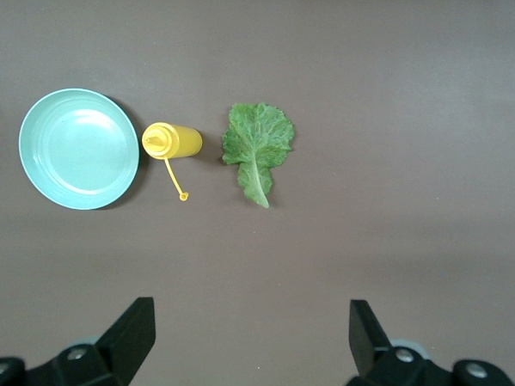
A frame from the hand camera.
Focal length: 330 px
- If the yellow bottle at (165, 141) should be pushed away from the green lettuce leaf, do the fingers go on its left or right side in the camera image?
- right
- If the two vertical halves of the frame changed places, would the yellow bottle at (165, 141) be found to the left of the centre line?
- no
